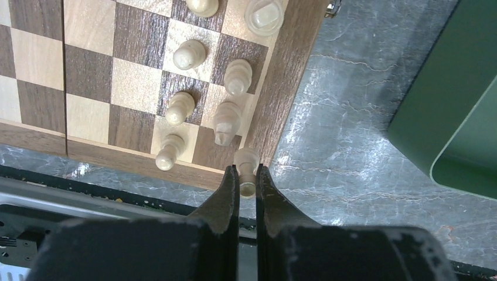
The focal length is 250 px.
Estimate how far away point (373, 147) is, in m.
0.21
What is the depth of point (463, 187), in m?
0.16
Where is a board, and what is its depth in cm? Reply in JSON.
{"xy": [125, 34], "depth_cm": 14.7}
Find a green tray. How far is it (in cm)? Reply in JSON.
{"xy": [442, 130], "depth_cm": 14.9}
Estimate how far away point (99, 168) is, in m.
0.21
